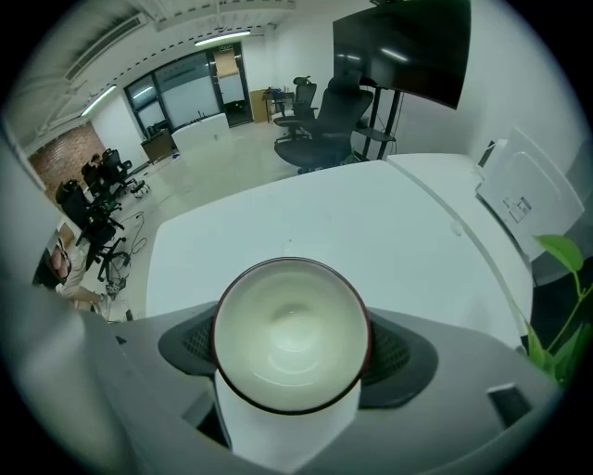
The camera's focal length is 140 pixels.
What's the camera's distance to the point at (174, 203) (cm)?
About 146.4 centimeters.

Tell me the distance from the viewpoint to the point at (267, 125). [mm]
About 2948 millimeters.

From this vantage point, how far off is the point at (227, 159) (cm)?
About 200.3 centimeters.

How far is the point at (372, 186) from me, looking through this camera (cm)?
About 26.8 centimeters.

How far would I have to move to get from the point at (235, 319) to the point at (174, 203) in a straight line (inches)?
About 81.4 inches.

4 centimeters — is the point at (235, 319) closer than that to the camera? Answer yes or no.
No.

